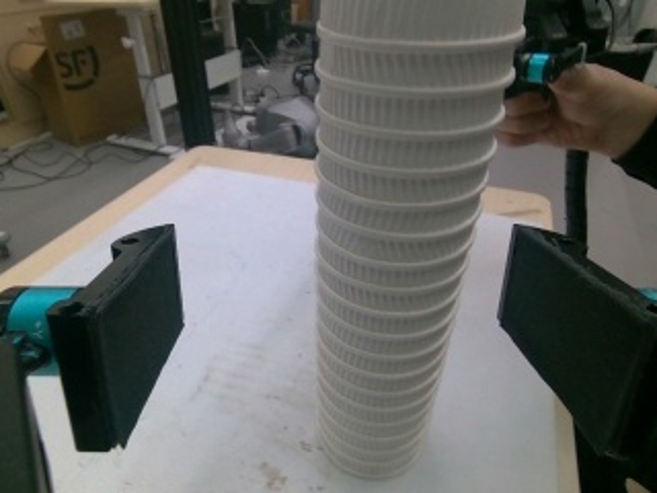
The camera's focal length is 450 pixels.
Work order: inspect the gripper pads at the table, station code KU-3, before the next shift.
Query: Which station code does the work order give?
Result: The work order gives station code KU-3.
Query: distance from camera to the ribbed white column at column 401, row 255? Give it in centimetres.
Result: 19.4 cm
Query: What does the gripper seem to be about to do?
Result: Grasp the tall item between its jaws
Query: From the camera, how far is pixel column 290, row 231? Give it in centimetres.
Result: 54.7 cm
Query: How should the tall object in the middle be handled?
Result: Grip gently and keep it upright
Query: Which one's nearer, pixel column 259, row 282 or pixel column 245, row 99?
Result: pixel column 259, row 282
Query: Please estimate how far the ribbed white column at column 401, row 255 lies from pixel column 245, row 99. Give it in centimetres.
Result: 289.5 cm
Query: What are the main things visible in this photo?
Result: Stacked white cups, black gripper jaws, a table, a cardboard box, a hand
